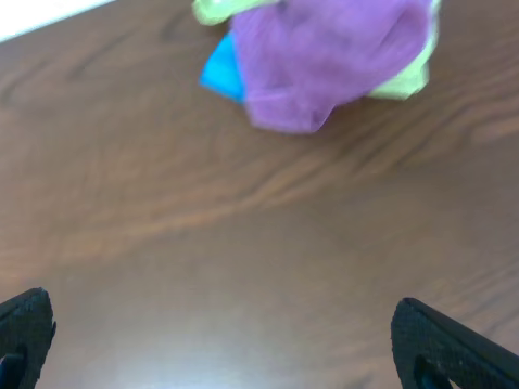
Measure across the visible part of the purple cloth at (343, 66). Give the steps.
Actual size ≈ 17.1 cm
Opposite edges: (240, 66), (405, 66)
Size in pixels = 405 - 240 = 165 px
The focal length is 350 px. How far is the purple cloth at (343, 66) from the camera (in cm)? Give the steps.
Distance from the camera = focal length · actual size / size in pixels = 350 · 17.1 / 165 = 36.3 cm
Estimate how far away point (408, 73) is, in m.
0.359
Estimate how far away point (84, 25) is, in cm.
48.8
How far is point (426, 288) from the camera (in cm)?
33.1
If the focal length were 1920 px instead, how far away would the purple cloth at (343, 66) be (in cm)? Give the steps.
Distance from the camera = focal length · actual size / size in pixels = 1920 · 17.1 / 165 = 199.0 cm
